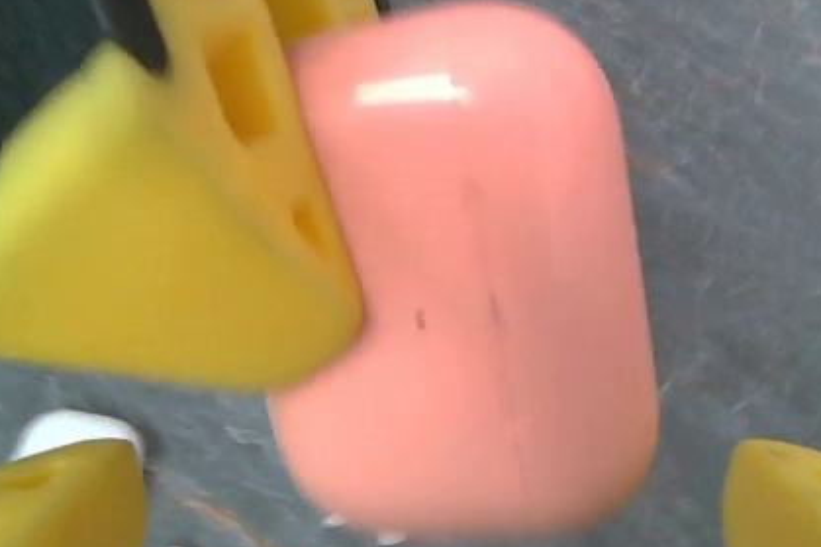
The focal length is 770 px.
**Question:** how should the end effector move to reach the pink case at pixel (488, 408), relative to itself
**Answer:** right 1 cm, then up 2 cm, then back 1 cm

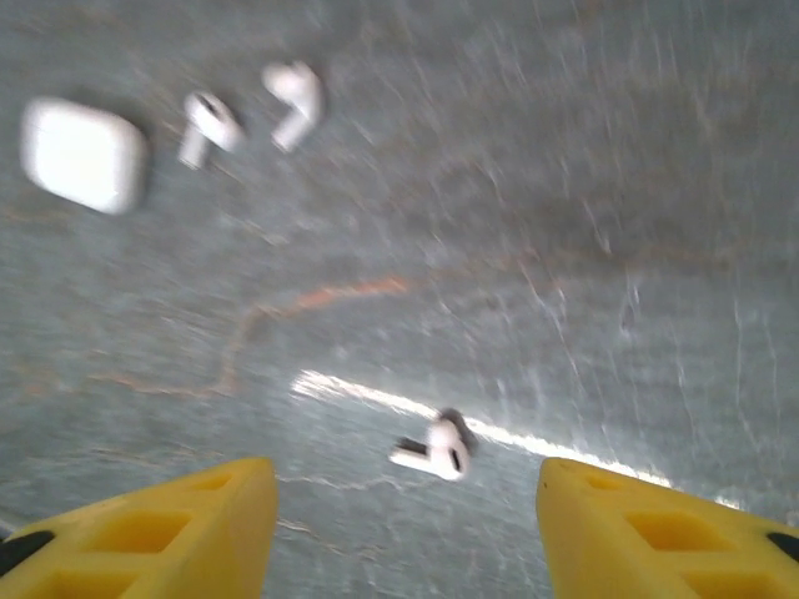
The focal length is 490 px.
**Question:** how should the end effector move to reach the white earbud at pixel (212, 124), relative to itself
A) right 8 cm, then down 5 cm, then forward 14 cm B) left 8 cm, then down 5 cm, then forward 14 cm C) left 8 cm, then up 5 cm, then forward 14 cm D) right 8 cm, then up 5 cm, then forward 14 cm
**Answer:** C

